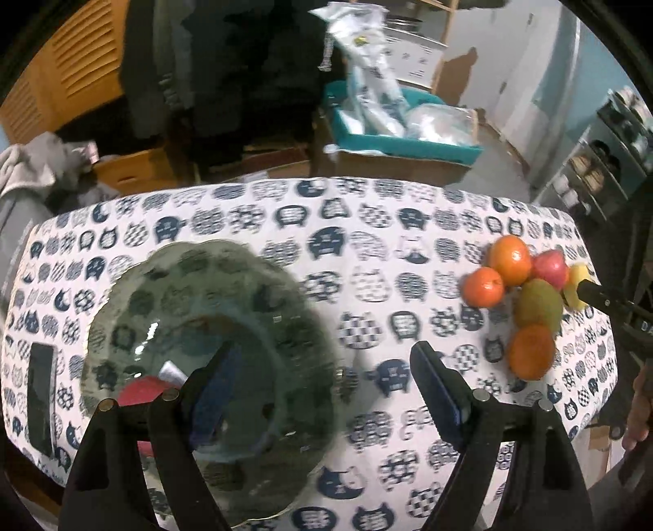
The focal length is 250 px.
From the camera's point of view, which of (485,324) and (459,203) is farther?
(459,203)

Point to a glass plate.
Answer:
(212, 278)

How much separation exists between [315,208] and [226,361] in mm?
214

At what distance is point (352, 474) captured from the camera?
15.5 centimetres

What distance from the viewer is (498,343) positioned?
243 mm

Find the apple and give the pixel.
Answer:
(141, 389)

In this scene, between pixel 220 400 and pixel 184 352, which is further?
pixel 184 352

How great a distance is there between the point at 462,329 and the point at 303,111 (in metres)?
0.578

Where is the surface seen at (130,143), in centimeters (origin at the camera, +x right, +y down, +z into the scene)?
(-62.2, -42.2, 53.3)

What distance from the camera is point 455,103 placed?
126.6 centimetres

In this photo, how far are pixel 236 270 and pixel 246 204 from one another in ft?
0.259

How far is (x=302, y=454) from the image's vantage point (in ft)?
0.553

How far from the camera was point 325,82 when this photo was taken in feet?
1.471

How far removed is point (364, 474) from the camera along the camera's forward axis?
0.155 meters

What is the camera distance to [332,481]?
0.154 meters

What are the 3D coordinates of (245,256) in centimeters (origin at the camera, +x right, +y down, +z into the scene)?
(-7.0, -1.7, 21.2)

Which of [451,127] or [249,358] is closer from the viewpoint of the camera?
[249,358]

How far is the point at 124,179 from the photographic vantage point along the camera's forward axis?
0.591 meters

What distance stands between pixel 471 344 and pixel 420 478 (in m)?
0.154
